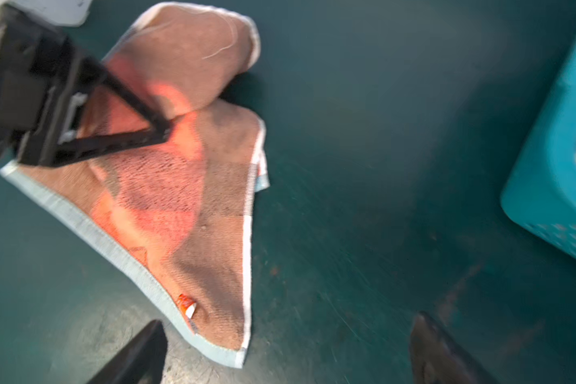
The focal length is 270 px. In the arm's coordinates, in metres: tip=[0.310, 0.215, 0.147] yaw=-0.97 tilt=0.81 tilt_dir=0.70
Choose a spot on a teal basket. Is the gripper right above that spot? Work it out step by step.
Teal basket: at (561, 187)
Spot straight below the gripper: (290, 305)
Gap right in the image ≈ 0.136 m
Gap up in the image ≈ 0.056 m
Image right, in the arm's axes = (cos(yaw), sin(yaw)) = (cos(-0.97), sin(-0.97)) = (0.565, -0.825)
Image up, in the arm's axes = (-sin(yaw), cos(yaw)) = (0.825, 0.565)
Move = gap right · image right + gap up · image up = 0.136 · (0.565, -0.825) + 0.056 · (0.825, 0.565) = (0.123, -0.081) m
Goal = tip + move = (0.310, 0.215) + (0.123, -0.081) = (0.433, 0.134) m
Distance to move = √(0.123² + (-0.081)²) = 0.147 m
Lined up (within 0.02 m)? 0.147 ≥ 0.02, so no
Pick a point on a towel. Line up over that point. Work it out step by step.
Towel: at (158, 204)
Spot straight below the gripper: (290, 305)
Gap right in the image ≈ -0.115 m
Gap up in the image ≈ 0.079 m
Image right, in the arm's axes = (cos(yaw), sin(yaw)) = (cos(-0.97), sin(-0.97)) = (0.565, -0.825)
Image up, in the arm's axes = (-sin(yaw), cos(yaw)) = (0.825, 0.565)
Move = gap right · image right + gap up · image up = -0.115 · (0.565, -0.825) + 0.079 · (0.825, 0.565) = (0.000, 0.140) m
Goal = tip + move = (0.310, 0.215) + (0.000, 0.140) = (0.310, 0.355) m
Distance to move = √(0.000² + 0.140²) = 0.140 m
Already lined up (within 0.02 m)? 0.140 ≥ 0.02, so no
